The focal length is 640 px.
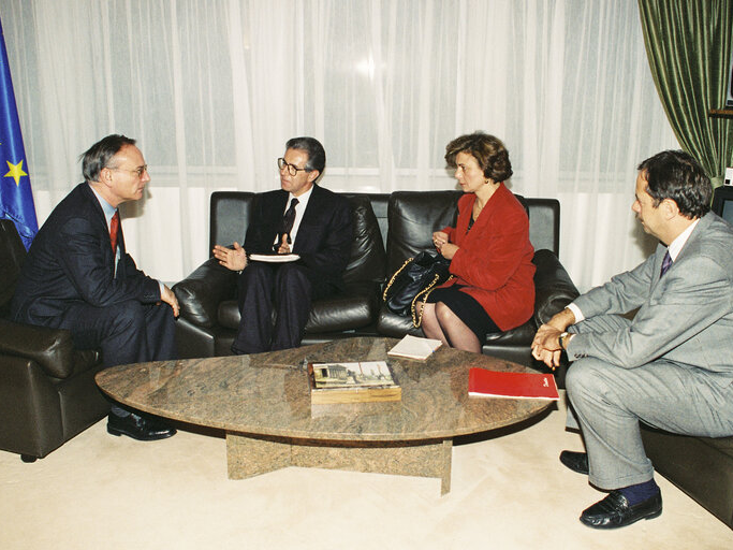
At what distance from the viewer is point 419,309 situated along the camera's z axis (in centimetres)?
298

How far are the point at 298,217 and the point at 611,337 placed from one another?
6.07ft

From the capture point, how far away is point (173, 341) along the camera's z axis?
285cm

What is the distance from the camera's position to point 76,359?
2.52 meters

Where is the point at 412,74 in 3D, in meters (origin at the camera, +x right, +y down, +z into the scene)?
(0.29, -1.25, 4.02)

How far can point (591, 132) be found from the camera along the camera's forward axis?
160 inches

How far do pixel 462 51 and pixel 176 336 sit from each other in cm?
242

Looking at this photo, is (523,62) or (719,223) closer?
(719,223)

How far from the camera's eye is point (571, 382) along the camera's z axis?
2093mm

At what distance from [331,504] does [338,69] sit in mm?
2773

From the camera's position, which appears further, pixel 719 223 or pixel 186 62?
pixel 186 62

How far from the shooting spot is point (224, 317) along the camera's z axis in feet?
10.2

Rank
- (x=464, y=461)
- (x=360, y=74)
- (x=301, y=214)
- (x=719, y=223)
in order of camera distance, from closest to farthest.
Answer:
(x=719, y=223)
(x=464, y=461)
(x=301, y=214)
(x=360, y=74)

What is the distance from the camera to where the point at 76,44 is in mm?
4122

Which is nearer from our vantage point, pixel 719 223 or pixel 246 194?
pixel 719 223

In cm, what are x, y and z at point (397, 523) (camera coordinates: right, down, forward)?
(10, 80, 208)

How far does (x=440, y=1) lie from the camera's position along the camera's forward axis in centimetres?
392

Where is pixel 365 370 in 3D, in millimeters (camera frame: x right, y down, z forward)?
(-3, 322, 2180)

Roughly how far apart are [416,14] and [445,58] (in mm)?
317

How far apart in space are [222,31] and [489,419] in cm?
315

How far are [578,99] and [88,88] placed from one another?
3143 mm

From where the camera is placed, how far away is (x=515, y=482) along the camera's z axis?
2.32 metres

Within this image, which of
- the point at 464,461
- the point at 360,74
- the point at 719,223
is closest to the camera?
the point at 719,223
